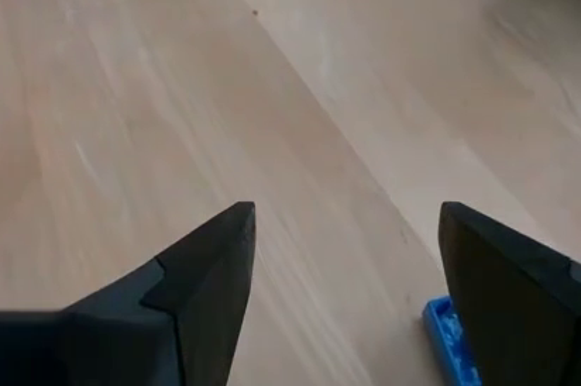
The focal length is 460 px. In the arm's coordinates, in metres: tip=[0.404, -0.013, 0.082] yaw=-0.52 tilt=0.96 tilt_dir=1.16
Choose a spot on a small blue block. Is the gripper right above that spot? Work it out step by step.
Small blue block: at (440, 316)
Spot straight below the gripper: (366, 309)
Offset right in the image ≈ 0.028 m
Offset up in the image ≈ -0.006 m
Image right, in the arm's axes = (cos(yaw), sin(yaw)) = (cos(-0.52), sin(-0.52)) = (0.868, -0.497)
Image up, in the arm's axes = (-sin(yaw), cos(yaw)) = (0.497, 0.868)
Move = offset right × image right + offset up × image up = 0.028 × (0.868, -0.497) + (-0.006) × (0.497, 0.868) = (0.021, -0.019) m
Goal = tip + move = (0.404, -0.013) + (0.021, -0.019) = (0.425, -0.032) m
Length of the move = √(0.021² + (-0.019)²) = 0.028 m
Lined up (within 0.02 m)? 0.028 ≥ 0.02, so no
